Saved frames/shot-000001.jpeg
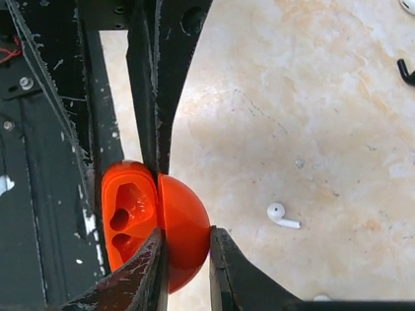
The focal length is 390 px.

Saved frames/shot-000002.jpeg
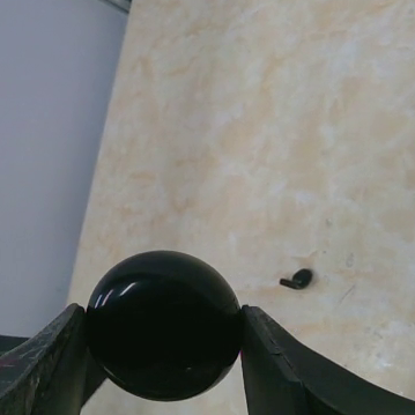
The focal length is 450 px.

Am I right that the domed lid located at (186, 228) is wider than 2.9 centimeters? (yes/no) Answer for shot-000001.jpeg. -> no
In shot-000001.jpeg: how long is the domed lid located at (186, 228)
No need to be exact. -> roughly 4 centimeters
